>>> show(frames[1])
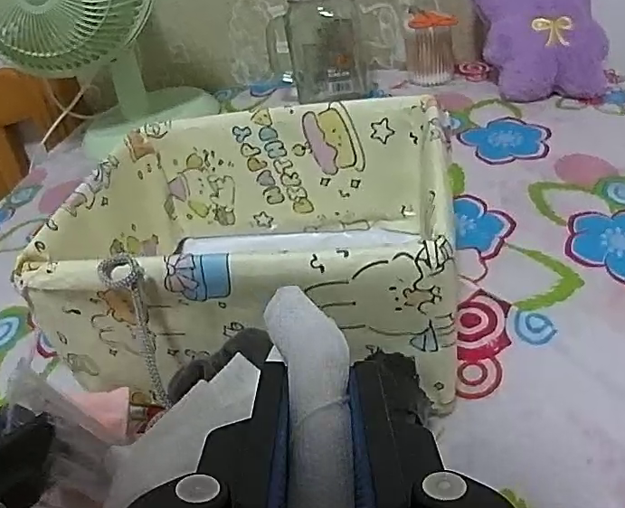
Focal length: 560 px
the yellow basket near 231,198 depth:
36.3 centimeters.
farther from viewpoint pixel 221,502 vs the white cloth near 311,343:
The white cloth near 311,343.
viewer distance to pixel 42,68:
51.1 centimeters.
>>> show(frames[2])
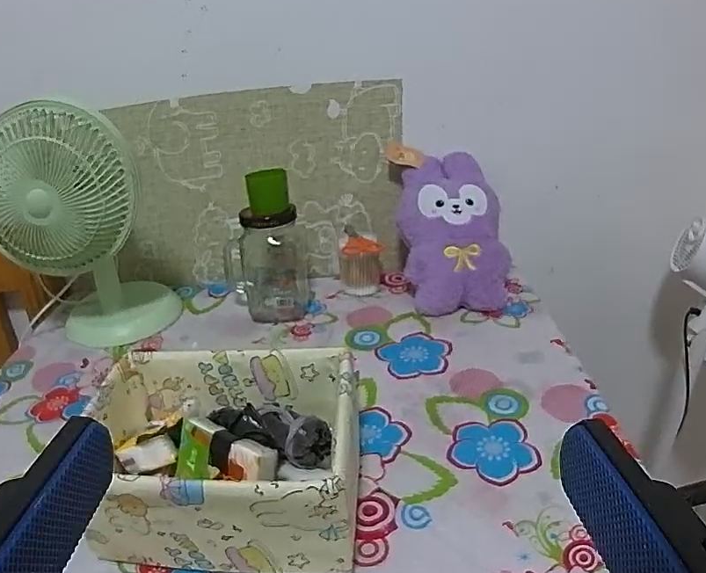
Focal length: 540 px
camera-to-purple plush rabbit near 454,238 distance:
67.0 centimeters.
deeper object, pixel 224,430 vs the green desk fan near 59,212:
The green desk fan near 59,212.
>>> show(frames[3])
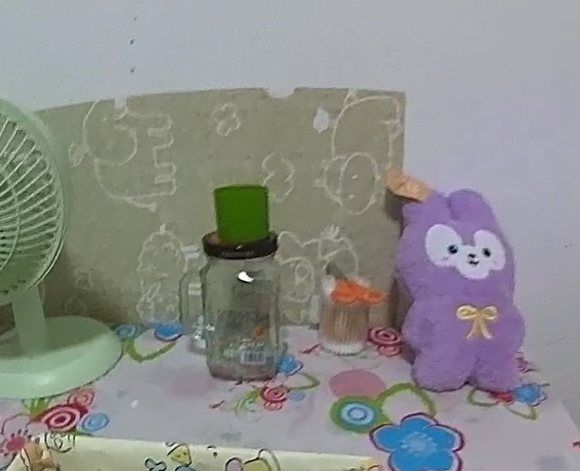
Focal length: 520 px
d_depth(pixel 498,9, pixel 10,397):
9.0 centimeters.
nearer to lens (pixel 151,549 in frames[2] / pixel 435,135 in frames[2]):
Pixel 151,549 in frames[2].
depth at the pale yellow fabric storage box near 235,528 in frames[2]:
31.3 centimeters.
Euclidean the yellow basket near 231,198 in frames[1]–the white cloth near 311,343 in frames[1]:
25.8 centimeters.
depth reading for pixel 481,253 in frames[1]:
34.3 centimeters.
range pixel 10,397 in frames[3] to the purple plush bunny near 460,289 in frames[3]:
47.6 centimeters.
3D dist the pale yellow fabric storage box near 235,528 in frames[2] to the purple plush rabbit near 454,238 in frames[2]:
46.2 centimeters.
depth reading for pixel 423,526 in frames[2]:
37.5 centimeters.
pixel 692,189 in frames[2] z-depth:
77.6 centimeters.
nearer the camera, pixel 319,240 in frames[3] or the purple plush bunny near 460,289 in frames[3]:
The purple plush bunny near 460,289 in frames[3].
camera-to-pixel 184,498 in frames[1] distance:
7.5 centimeters.
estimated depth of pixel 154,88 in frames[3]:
57.6 centimeters.
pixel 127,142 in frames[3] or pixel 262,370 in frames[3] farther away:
Pixel 127,142 in frames[3].
